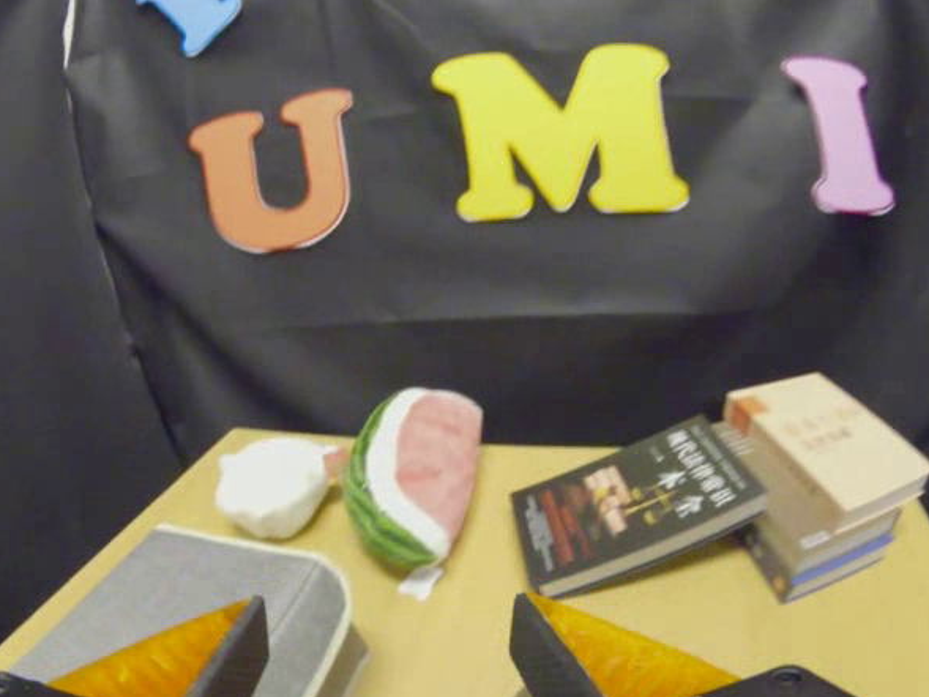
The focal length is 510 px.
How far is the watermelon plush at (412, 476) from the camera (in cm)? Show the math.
Physical size ≈ 14.1 cm
Endpoints: (349, 461), (470, 491)
Apparent size = sqrt((470 - 349)^2 + (491 - 461)^2) = 125 px
Distance from the camera = focal length * physical size / apparent size = 510 * 14.1 / 125 = 57.5 cm
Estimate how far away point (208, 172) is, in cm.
82.8
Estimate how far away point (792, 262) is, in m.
0.591
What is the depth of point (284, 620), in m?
0.313
